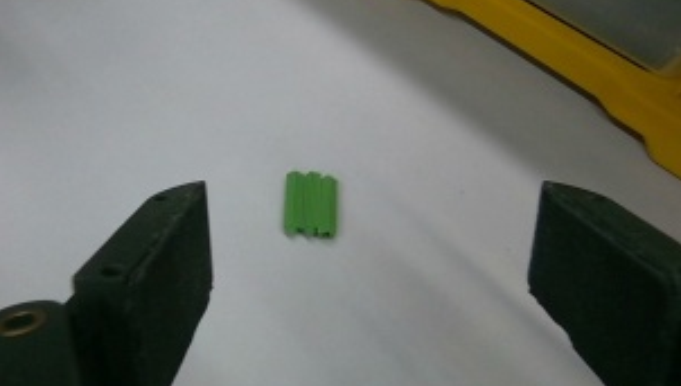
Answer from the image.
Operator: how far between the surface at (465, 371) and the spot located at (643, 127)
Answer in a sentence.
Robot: The distance is about 0.124 m.
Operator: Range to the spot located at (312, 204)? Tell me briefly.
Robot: 0.185 m, roughly.
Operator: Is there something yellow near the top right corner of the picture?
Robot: Yes, there is.
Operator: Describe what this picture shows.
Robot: Two dark gripper jaws are open above a pale surface with a small green ridged object between them, and part of a yellow object shows at the top right.
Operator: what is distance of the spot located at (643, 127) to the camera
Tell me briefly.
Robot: 0.199 m, roughly.
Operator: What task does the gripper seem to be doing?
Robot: It seems to be getting ready to pick up something small from a pale surface.
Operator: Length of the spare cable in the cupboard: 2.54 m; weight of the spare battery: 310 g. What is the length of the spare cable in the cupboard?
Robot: The spare cable is 2.54 m long.
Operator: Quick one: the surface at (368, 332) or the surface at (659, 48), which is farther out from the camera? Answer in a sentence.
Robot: The surface at (659, 48) sits farther back.
